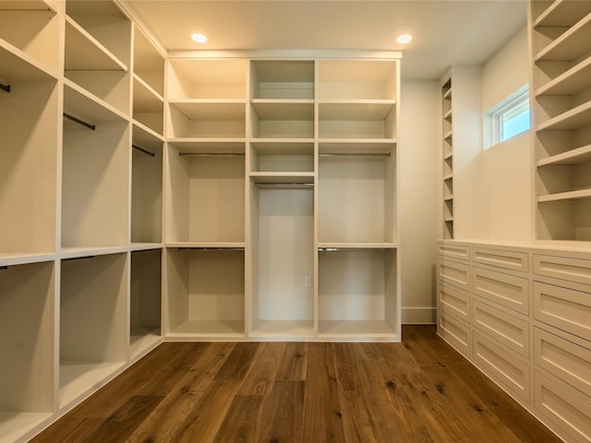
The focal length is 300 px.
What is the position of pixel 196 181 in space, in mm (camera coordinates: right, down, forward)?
(-1027, -416, 3110)

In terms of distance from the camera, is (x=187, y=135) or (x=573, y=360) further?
(x=187, y=135)

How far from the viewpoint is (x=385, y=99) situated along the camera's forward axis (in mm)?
2937

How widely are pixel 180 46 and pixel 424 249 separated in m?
3.03

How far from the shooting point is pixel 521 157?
91.4 inches

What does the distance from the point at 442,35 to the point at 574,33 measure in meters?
0.99

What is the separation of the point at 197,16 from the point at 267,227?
1.86 metres

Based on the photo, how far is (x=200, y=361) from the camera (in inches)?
89.2

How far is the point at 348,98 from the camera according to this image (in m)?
3.06

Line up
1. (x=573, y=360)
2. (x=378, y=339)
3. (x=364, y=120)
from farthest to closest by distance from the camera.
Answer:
1. (x=364, y=120)
2. (x=378, y=339)
3. (x=573, y=360)

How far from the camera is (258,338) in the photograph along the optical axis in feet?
8.59

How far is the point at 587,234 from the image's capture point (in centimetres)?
172

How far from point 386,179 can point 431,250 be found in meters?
0.90

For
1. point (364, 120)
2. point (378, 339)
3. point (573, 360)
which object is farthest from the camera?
point (364, 120)

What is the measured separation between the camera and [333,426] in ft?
4.82

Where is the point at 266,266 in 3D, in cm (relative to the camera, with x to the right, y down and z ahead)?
(-29, 47, 307)

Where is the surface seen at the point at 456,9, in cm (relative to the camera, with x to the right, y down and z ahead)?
(116, -153, 209)

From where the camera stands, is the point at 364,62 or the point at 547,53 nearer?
the point at 547,53

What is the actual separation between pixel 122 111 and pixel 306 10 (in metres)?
1.50

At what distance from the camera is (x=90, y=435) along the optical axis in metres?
1.47

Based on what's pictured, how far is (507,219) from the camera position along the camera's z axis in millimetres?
2476

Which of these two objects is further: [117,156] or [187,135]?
[187,135]

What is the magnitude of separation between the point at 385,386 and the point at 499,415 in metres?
0.61
